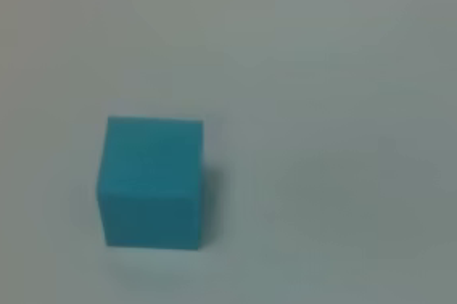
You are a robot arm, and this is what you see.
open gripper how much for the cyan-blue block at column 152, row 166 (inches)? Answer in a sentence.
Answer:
For the cyan-blue block at column 152, row 166, the width is 1.6 inches.
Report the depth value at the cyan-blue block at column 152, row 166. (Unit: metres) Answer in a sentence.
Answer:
The cyan-blue block at column 152, row 166 has a depth from the camera of 0.396 metres.
